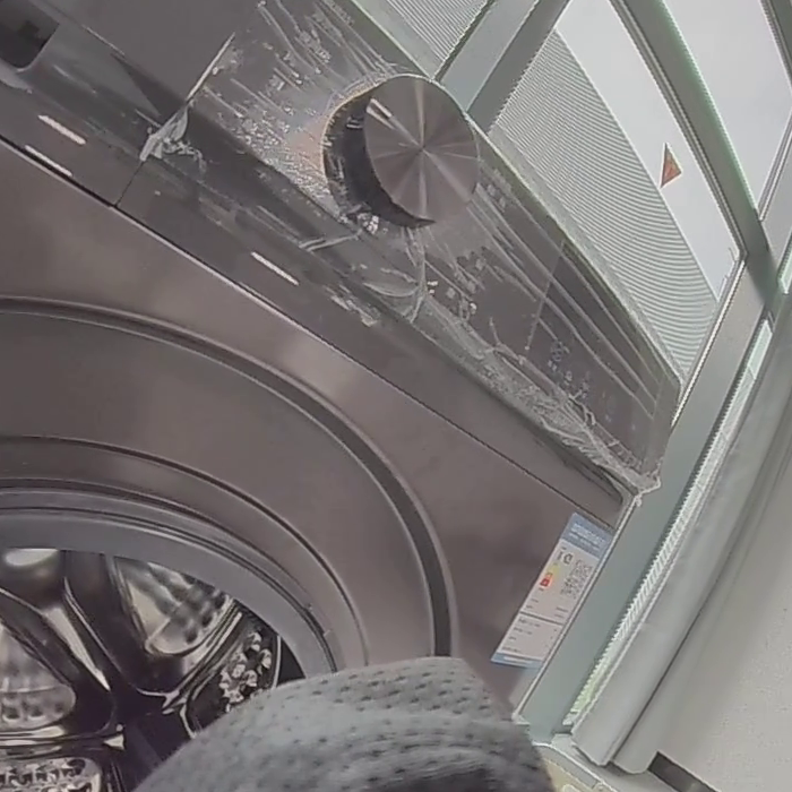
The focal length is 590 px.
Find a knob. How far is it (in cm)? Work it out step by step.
Pixel: (407, 148)
Edges: (371, 90), (445, 219)
Size in pixels = √((445 − 371)² + (219 − 90)²) = 149 px
Real size ≈ 5.7 cm
Distance from the camera = focal length × real size / size in pixels = 590 × 5.7 / 149 = 22.6 cm
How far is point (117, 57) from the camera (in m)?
0.150
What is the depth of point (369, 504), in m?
0.274
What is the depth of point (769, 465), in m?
2.051
